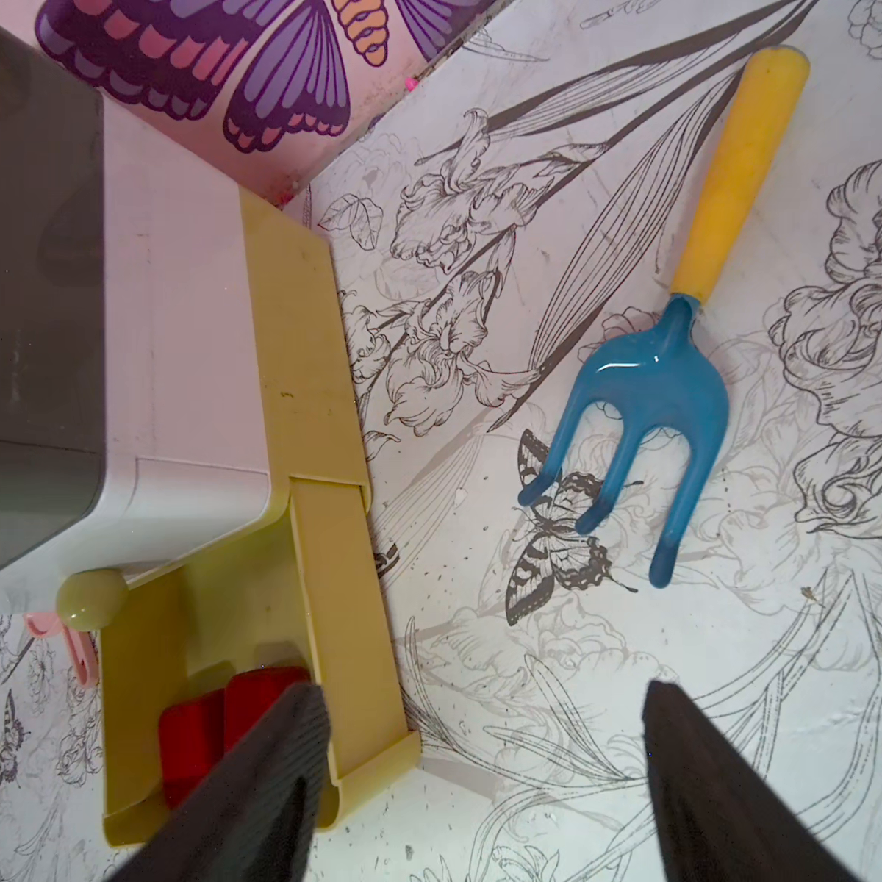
Looking through the gripper camera, what's the vertical distance between the gripper's aim line and the yellow handle located at (776, 71)? Up 12.1 centimetres
how far ahead of the gripper tips is the yellow handle located at (776, 71) along its axis 18.4 centimetres
